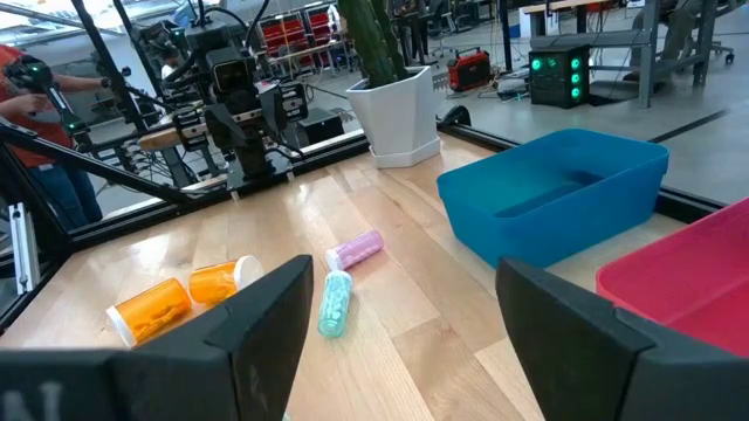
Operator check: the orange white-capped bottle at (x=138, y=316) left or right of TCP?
Left.
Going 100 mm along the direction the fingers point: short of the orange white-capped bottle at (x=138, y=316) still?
Yes.
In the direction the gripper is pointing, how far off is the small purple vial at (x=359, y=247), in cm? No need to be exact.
28 cm.
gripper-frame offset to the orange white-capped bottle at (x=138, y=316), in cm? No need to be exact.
25 cm to the left / 18 cm down / 22 cm forward.
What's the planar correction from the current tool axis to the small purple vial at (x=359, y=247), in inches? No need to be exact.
1 in to the left / 5 in down.
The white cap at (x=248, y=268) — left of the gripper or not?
Yes.
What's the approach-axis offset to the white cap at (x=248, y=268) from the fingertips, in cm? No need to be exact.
26 cm.
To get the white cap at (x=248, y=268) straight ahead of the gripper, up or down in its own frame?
Down.
